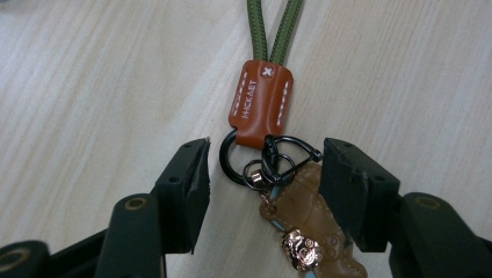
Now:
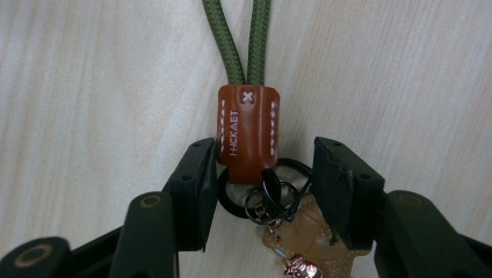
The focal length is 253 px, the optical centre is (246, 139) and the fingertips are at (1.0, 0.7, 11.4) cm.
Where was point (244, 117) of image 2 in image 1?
[260, 87]
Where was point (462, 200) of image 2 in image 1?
[475, 196]
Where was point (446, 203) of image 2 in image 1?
[457, 195]
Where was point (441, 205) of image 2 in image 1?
[452, 197]
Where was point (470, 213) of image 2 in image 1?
[486, 211]
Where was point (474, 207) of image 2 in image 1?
[490, 205]
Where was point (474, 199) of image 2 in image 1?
[489, 196]
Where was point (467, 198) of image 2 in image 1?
[480, 194]
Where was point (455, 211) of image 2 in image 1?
[468, 207]
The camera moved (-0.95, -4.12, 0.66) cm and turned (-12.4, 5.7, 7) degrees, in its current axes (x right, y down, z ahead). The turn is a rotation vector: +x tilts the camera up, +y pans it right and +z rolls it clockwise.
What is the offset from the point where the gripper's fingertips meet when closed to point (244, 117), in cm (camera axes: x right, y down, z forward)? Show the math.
Same point in image 1: (260, 87)
Lens distortion: small
Without the rotation = (260, 87) rotated by (12.4, -5.7, -7) degrees = (224, 26)
Shift in y = 26 - 117 = -91 px
Pixels from centre = 26 - 139 = -113 px
Depth = (focal length * move down - pixels from centre * move ahead) / shift = (253 * (-4.12) - (-113) * 0.66) / (-91) = (-1042.36 - (-74.58)) / (-91) = -967.78 / (-91) = 10.6 cm
Right of the camera = (x - centre x) * depth / focal length = (244 - 246) * 10.6 / 253 = -0.1 cm
Down from the camera = (y - centre y) * depth / focal length = (117 - 139) * 10.6 / 253 = -0.9 cm
Offset = (right, down, depth) - fingertips = (-0.1, -0.9, 10.6) - (1.0, 0.7, 11.4) = (-1.1, -1.6, -0.8) cm
Between the fingers? maybe
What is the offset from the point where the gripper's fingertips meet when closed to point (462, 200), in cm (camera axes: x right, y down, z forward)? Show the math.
Same point in image 1: (475, 196)
Lens distortion: small
Without the rotation = (475, 196) rotated by (12.4, -5.7, -7) degrees = (432, 114)
Shift in y = 114 - 200 = -86 px
Pixels from centre = 114 - 139 = -25 px
Depth = (focal length * move down - pixels from centre * move ahead) / shift = (253 * (-4.12) - (-25) * 0.66) / (-86) = (-1042.36 - (-16.5)) / (-86) = -1025.86 / (-86) = 11.9 cm
Right of the camera = (x - centre x) * depth / focal length = (462 - 246) * 11.9 / 253 = 10.2 cm
Down from the camera = (y - centre y) * depth / focal length = (200 - 139) * 11.9 / 253 = 2.9 cm
Offset = (right, down, depth) - fingertips = (10.2, 2.9, 11.9) - (1.0, 0.7, 11.4) = (9.2, 2.2, 0.5) cm
Between the fingers? no
